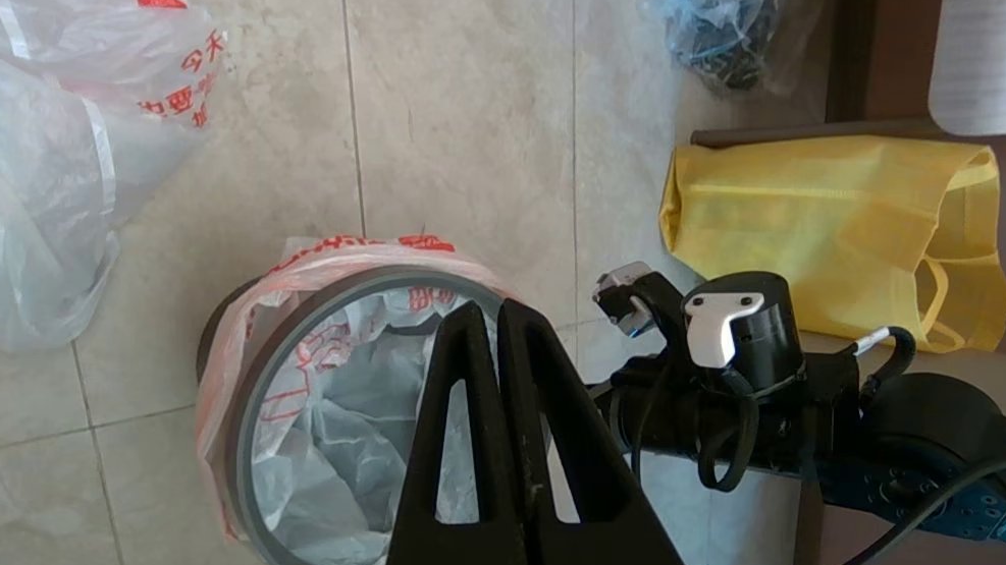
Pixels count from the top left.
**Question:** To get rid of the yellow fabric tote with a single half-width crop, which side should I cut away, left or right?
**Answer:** right

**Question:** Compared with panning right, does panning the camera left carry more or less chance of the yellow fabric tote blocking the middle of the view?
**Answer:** less

